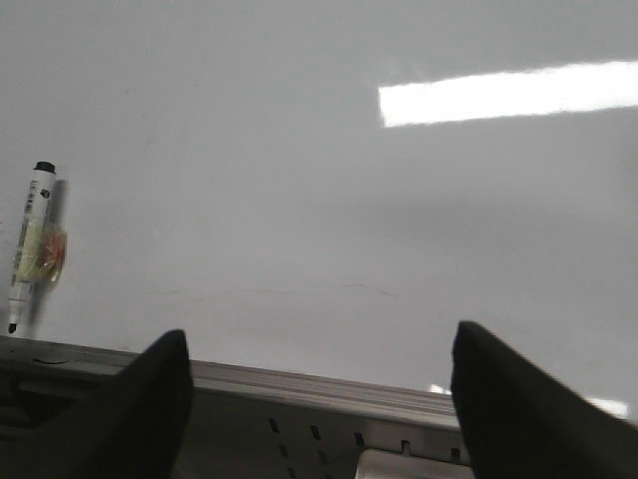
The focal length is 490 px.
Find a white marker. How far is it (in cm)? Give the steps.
Position in the image: (43, 180)
Edges: (13, 331), (46, 162)
Apparent size = √((46 − 13)² + (331 − 162)²) = 172 px
Actual size ≈ 13.3 cm
Distance from the camera = focal length × actual size ÷ apparent size = 490 × 13.3 ÷ 172 = 37.9 cm
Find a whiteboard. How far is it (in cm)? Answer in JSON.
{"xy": [249, 210], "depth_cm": 35.0}
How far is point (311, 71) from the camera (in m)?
0.354
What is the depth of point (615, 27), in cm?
30.0
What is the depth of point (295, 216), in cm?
34.0
